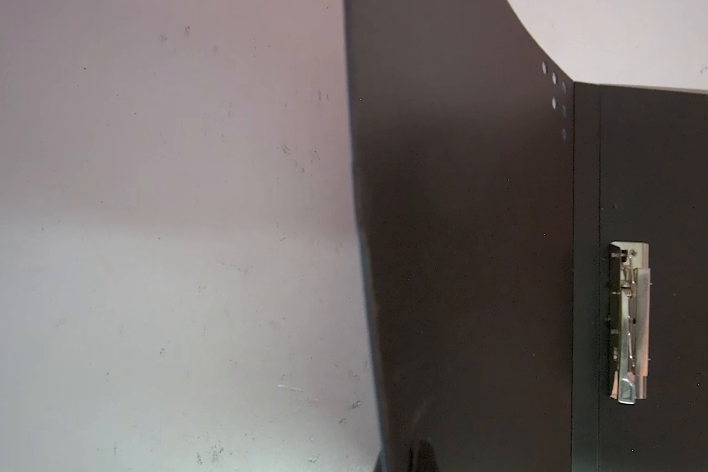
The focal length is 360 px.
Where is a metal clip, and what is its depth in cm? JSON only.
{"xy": [628, 255], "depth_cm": 23.8}
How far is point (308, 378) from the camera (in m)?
0.218
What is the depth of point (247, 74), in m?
0.220
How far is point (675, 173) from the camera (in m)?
0.248
